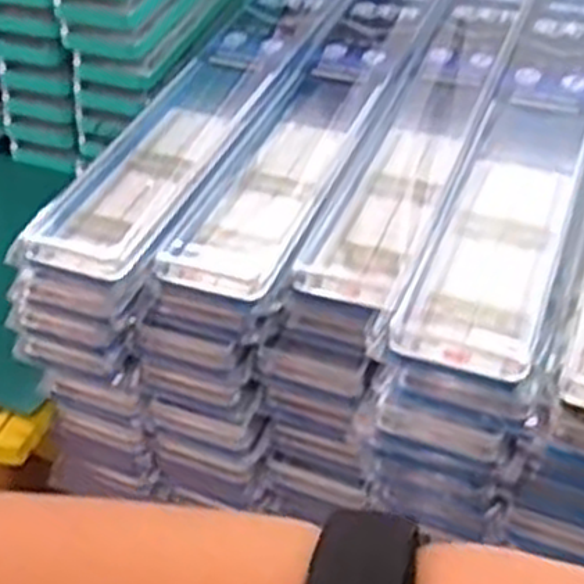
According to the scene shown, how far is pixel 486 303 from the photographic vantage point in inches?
16.92

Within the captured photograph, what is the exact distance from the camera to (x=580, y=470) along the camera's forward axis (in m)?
0.416

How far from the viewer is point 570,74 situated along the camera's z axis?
0.539m

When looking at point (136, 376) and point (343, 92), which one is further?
point (343, 92)

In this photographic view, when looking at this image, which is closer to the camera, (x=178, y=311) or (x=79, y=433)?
(x=178, y=311)

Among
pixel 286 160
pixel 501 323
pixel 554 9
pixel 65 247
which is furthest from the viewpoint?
pixel 554 9

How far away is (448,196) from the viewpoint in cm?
49.1

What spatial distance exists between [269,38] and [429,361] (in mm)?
282

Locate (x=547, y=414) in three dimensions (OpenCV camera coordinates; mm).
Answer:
(96, 45, 399)

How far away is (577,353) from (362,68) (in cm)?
24.2

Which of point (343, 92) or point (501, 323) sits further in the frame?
point (343, 92)

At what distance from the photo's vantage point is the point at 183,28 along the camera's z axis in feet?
2.125

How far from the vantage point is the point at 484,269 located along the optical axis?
1.466ft

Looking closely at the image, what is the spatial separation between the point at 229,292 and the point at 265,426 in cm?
7.2

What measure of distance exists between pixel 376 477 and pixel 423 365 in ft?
0.271

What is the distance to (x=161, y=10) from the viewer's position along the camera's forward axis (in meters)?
0.620

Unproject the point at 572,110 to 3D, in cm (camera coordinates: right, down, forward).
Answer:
(14.1, -9.2, 51.9)

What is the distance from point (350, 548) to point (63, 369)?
30.0cm

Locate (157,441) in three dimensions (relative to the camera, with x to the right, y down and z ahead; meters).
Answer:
(-0.067, 0.074, 0.513)

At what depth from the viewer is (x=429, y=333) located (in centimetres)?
41.9

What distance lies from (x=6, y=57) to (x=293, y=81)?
0.689ft

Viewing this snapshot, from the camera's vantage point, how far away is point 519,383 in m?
0.399

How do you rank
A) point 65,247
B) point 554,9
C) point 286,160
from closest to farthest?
1. point 65,247
2. point 286,160
3. point 554,9
